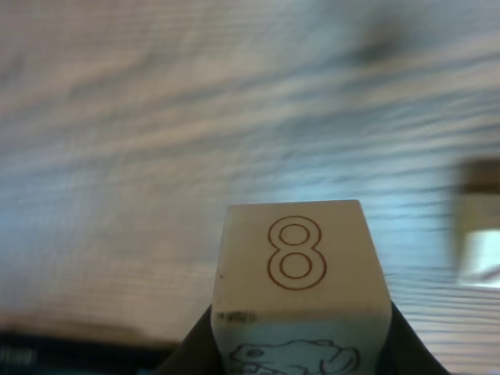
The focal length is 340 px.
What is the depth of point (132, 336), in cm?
25.2
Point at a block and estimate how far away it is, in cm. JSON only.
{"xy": [301, 317], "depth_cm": 5.9}
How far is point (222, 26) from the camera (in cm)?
13.5
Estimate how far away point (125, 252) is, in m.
0.210
